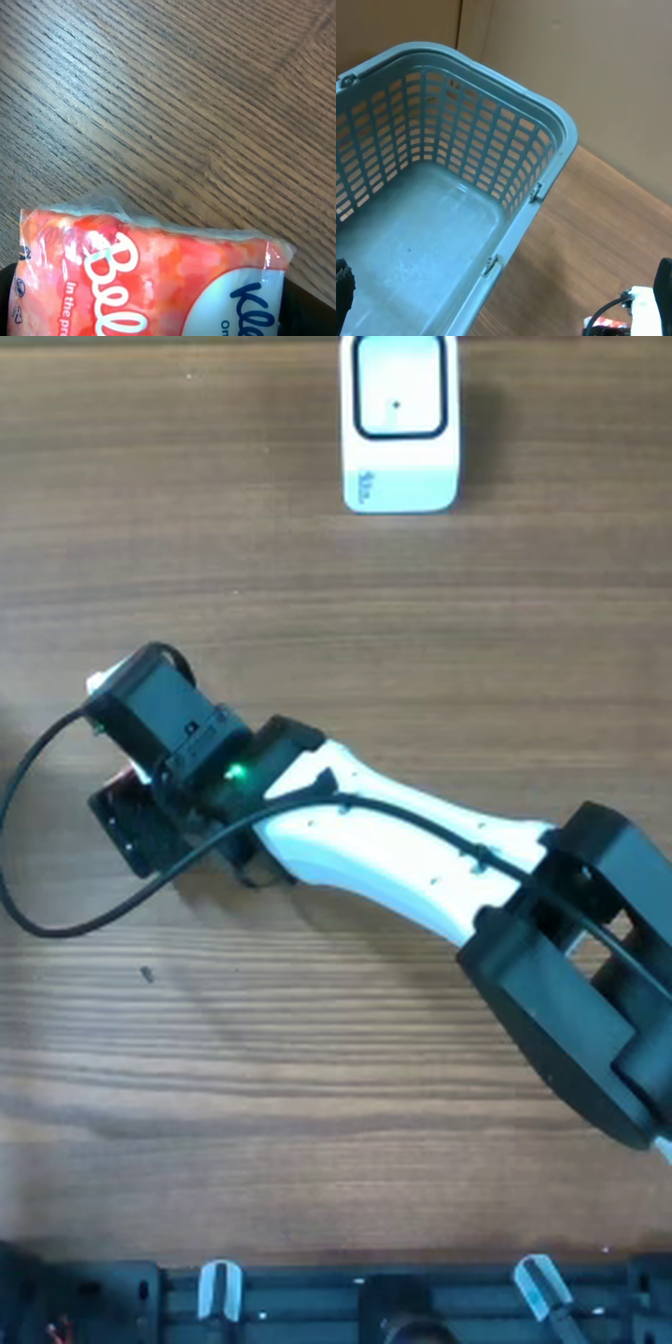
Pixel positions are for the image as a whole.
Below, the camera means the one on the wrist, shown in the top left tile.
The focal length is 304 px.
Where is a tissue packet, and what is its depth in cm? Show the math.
Pixel: (151, 279)
Edge pixels: (15, 271), (285, 271)
Size in pixels = 285 - 15 = 270 px
Physical size ~ 6.6 cm
Distance = focal length * physical size / size in pixels = 304 * 6.6 / 270 = 7.4 cm
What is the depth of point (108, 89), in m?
0.114
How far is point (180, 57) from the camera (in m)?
0.113
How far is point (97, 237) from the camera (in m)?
0.071
